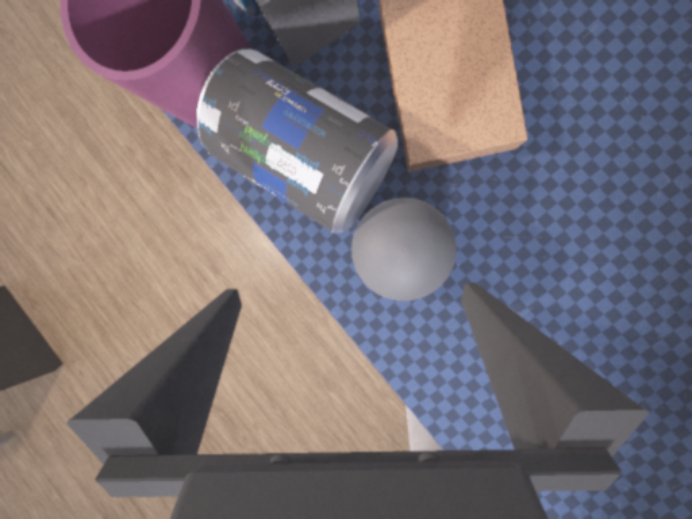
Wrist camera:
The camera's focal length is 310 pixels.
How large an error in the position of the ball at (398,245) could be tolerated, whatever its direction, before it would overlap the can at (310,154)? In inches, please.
Around 0.2 inches.
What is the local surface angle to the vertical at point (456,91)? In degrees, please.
Around 90 degrees.
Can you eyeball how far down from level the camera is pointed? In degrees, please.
Around 82 degrees.
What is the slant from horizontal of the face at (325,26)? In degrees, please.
Around 90 degrees.
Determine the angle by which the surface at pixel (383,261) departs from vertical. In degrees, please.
Around 65 degrees.
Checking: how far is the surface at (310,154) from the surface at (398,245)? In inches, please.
Around 2.7 inches.
